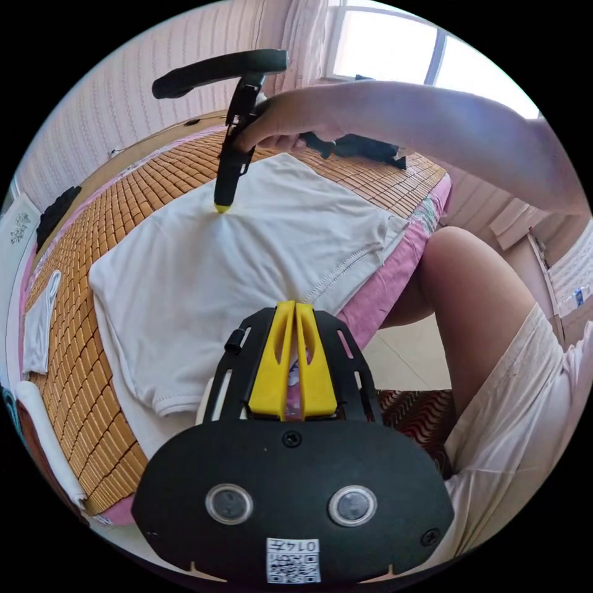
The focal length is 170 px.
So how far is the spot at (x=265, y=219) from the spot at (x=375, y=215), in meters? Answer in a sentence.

From the spot at (x=265, y=219) to the spot at (x=375, y=215) it is 0.188 m.

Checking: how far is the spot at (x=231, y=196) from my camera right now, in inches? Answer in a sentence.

The spot at (x=231, y=196) has a depth from the camera of 8.0 in.

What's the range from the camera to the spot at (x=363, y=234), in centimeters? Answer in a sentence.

Seen from the camera, the spot at (x=363, y=234) lies at a depth of 24.2 cm.

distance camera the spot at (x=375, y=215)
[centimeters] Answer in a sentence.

In camera coordinates, the spot at (x=375, y=215) has a depth of 26.6 cm.

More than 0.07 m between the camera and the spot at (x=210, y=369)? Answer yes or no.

Yes

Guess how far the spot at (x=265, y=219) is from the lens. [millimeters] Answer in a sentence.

The spot at (x=265, y=219) is at a depth of 236 mm.

